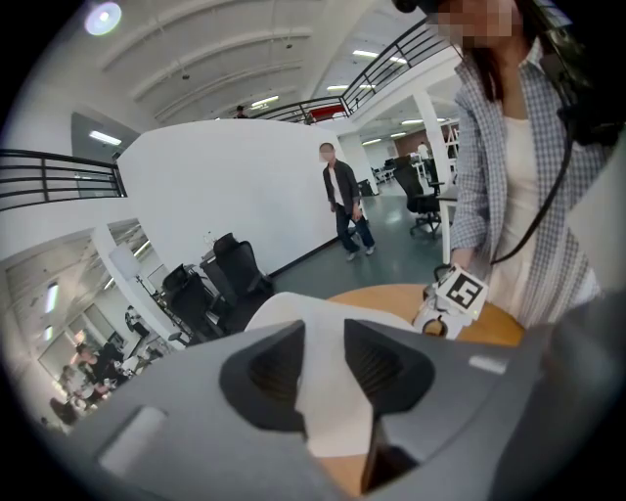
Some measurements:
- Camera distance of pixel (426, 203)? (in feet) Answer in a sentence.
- I'd say 5.0 feet.
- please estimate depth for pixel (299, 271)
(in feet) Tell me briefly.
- Roughly 7.7 feet.
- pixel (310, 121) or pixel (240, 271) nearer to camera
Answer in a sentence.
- Pixel (240, 271) is closer to the camera.
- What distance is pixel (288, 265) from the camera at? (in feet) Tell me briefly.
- Around 8.4 feet.
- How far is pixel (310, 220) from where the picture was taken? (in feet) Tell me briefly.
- Estimated at 8.2 feet.
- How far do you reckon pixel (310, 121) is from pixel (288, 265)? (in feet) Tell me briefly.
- Estimated: 12.8 feet.
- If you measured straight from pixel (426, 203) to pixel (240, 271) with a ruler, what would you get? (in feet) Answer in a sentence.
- My estimate is 7.6 feet.
